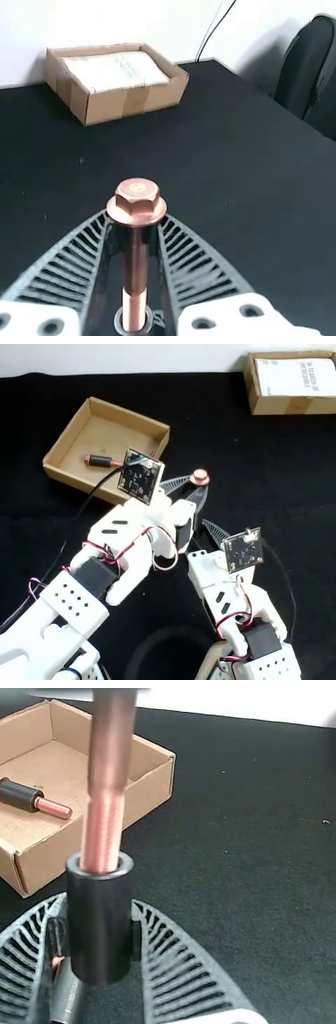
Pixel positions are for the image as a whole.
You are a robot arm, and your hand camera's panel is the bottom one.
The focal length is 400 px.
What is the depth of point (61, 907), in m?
0.12
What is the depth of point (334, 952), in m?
0.24
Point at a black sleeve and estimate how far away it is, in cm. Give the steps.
Pixel: (100, 917)
Edge pixels: (67, 919), (131, 919)
Apparent size = 131 - 67 = 64 px
Real size ~ 1.8 cm
Depth = focal length * real size / apparent size = 400 * 1.8 / 64 = 11.2 cm
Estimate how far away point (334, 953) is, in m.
0.24
